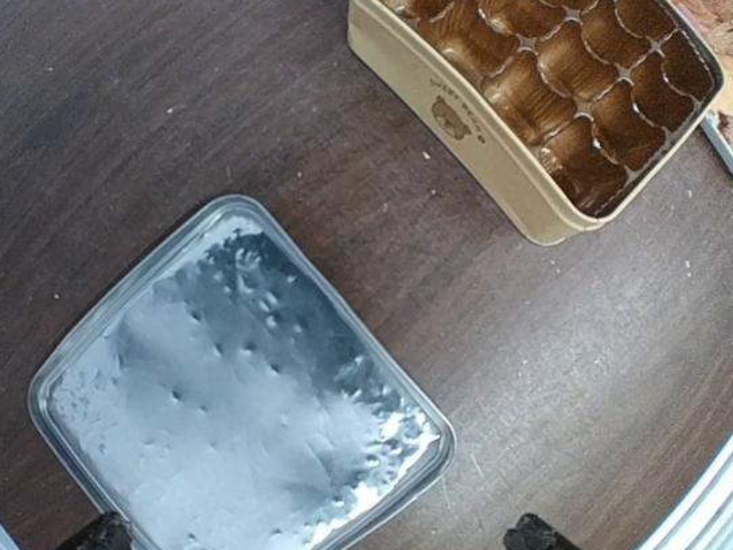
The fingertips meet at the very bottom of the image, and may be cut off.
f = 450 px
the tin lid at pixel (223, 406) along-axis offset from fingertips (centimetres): 13.0
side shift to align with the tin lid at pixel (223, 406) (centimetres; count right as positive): -5.1
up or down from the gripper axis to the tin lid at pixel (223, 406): down
